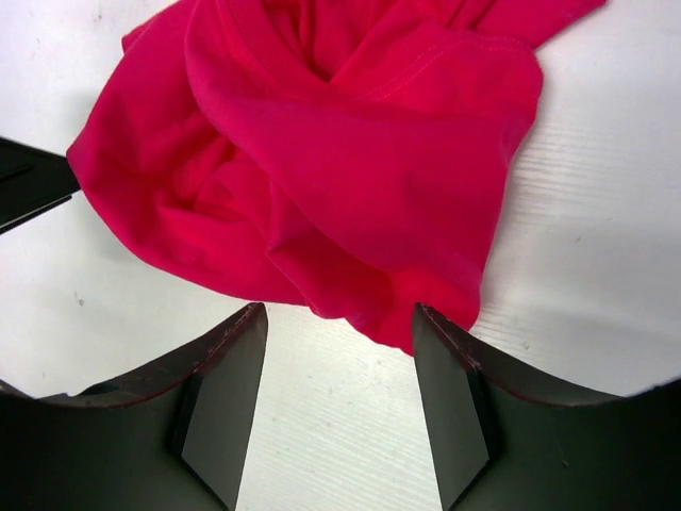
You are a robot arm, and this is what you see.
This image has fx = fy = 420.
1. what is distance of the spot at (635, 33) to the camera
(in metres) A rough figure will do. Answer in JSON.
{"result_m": 0.21}
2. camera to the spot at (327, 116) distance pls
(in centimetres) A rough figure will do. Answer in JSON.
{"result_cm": 21}
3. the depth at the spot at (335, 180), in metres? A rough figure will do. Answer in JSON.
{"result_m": 0.19}
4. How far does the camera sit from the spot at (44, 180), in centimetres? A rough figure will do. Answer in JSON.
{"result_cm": 26}
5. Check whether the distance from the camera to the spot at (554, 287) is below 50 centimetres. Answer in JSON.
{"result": true}
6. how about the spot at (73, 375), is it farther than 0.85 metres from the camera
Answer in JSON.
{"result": false}
